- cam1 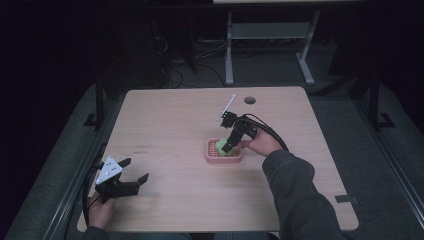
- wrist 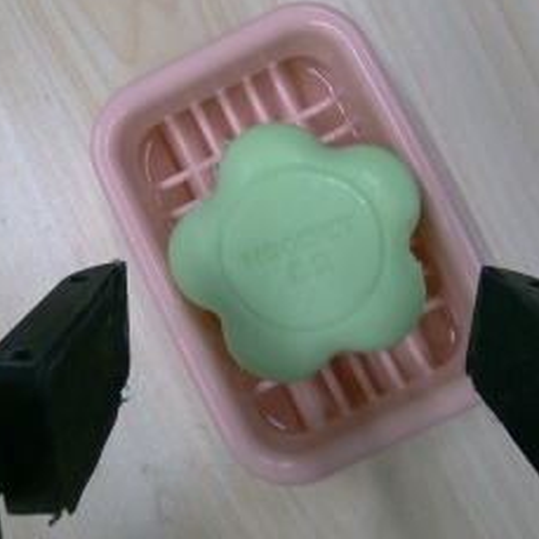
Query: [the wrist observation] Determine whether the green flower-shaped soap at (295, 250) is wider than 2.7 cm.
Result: yes
